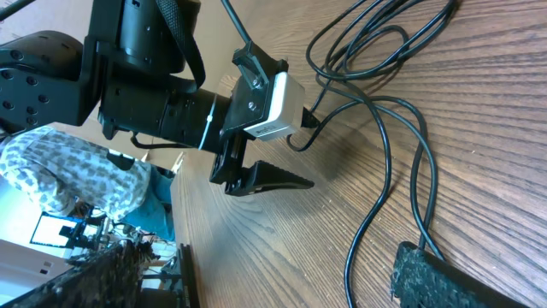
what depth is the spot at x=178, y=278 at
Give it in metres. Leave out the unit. 0.489
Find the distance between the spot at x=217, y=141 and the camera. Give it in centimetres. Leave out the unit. 25.3
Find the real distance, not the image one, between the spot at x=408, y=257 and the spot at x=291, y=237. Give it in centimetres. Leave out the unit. 25.1
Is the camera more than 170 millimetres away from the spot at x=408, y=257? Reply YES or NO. NO
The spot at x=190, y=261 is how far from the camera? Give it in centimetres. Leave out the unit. 54.7
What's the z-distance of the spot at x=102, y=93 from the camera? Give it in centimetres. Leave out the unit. 22.3
